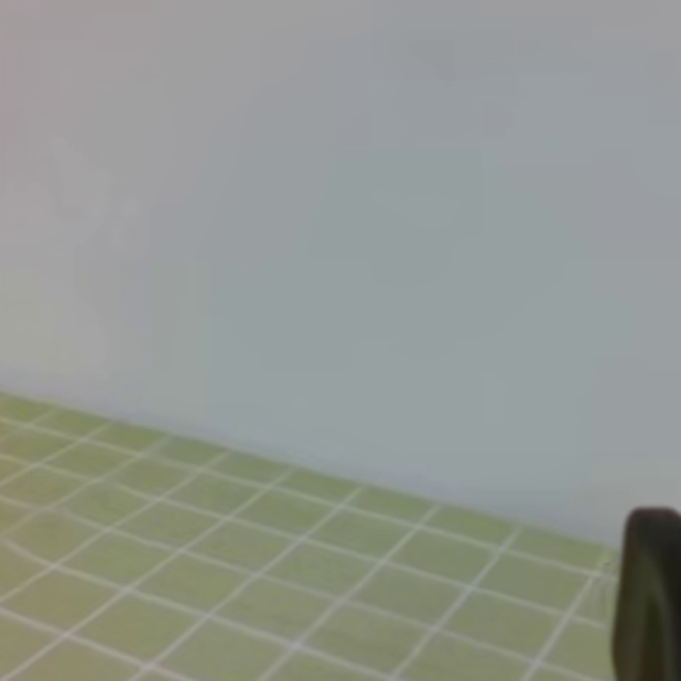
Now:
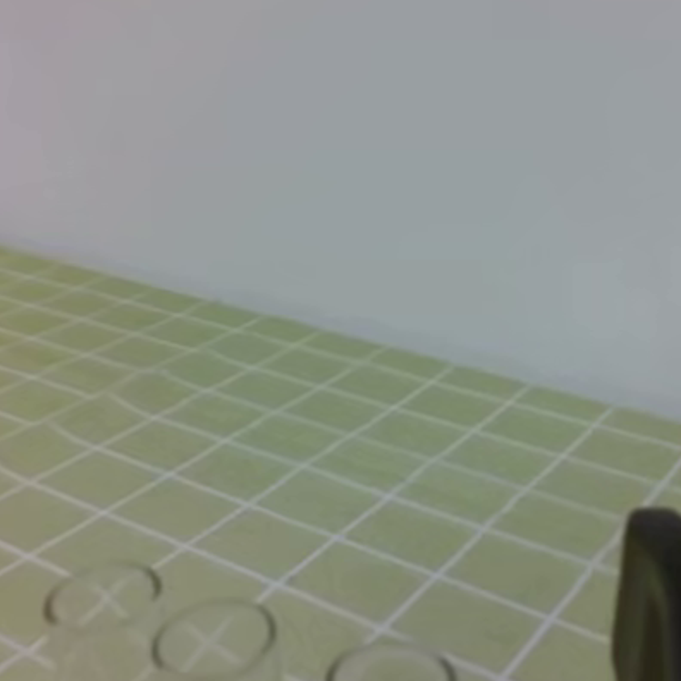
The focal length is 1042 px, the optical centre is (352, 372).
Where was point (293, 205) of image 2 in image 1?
[195, 326]
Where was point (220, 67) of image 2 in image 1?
[116, 192]
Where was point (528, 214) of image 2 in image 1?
[427, 337]
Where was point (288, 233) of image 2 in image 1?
[191, 353]
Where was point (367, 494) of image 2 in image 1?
[272, 645]
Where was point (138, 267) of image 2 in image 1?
[41, 386]
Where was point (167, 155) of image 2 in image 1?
[66, 276]
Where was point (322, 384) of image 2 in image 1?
[229, 514]
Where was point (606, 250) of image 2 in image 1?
[503, 372]
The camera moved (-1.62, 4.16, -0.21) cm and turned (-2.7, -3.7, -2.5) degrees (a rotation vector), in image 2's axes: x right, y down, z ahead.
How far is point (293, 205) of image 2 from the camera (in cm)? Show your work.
Same point in image 1: (195, 326)
Lens distortion: small
Without the rotation = (195, 326) rotated by (2.7, 3.7, 2.5) degrees = (266, 272)
Disparity in y = 272 - 205 = 67 px
Pixels from centre = 272 - 372 = -100 px
Depth = (focal length · move down - pixels from centre · move ahead) / disparity = (1042 · 4.16 - (-100) · (-0.21)) / 67 = (4334.72 - 21) / 67 = 4313.72 / 67 = 64.4 cm
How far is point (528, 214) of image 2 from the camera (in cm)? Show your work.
Same point in image 1: (427, 337)
Lens distortion: small
Without the rotation = (427, 337) rotated by (2.7, 3.7, 2.5) degrees = (498, 292)
Disparity in y = 292 - 214 = 78 px
Pixels from centre = 292 - 372 = -80 px
Depth = (focal length · move down - pixels from centre · move ahead) / disparity = (1042 · 4.16 - (-80) · (-0.21)) / 78 = (4334.72 - 16.8) / 78 = 4317.92 / 78 = 55.4 cm
